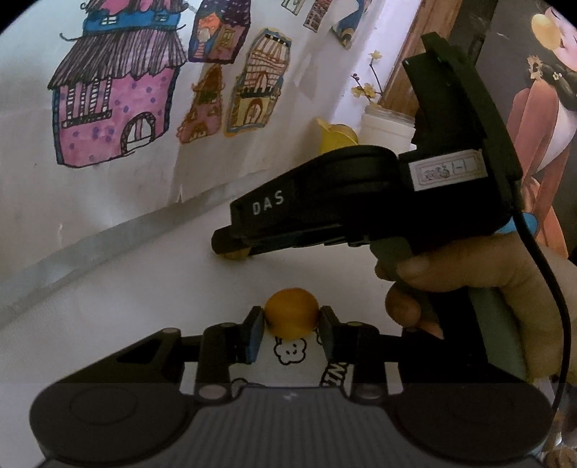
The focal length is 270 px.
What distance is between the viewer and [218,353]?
8.2cm

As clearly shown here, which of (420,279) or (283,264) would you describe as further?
(283,264)

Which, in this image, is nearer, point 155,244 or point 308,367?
point 308,367

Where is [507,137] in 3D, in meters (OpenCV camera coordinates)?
(0.078, -0.040, 0.066)

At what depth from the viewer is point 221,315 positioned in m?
0.16

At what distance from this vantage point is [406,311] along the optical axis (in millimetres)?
121

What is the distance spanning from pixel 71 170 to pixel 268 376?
154 mm

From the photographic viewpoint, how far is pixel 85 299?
0.409 ft

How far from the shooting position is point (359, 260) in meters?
0.29

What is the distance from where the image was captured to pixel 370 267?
284 mm

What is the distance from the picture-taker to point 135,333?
12.7 cm

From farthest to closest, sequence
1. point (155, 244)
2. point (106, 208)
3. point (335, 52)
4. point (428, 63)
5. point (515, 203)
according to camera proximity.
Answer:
point (335, 52) → point (155, 244) → point (106, 208) → point (428, 63) → point (515, 203)

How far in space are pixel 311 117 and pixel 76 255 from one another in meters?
0.36

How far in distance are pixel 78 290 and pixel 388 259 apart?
18.5cm

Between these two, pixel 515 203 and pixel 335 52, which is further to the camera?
pixel 335 52

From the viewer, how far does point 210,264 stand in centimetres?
19.7

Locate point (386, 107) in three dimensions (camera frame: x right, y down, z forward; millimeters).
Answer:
(179, -269, 429)

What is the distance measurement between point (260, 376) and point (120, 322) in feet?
0.29

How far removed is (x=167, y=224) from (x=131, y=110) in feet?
0.36

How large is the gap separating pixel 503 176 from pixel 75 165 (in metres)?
0.18

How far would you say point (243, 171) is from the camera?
26.6 centimetres

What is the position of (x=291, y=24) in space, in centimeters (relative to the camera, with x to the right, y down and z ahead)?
(0.1, -20.7, 18.1)

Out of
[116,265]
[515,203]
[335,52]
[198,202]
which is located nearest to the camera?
[515,203]
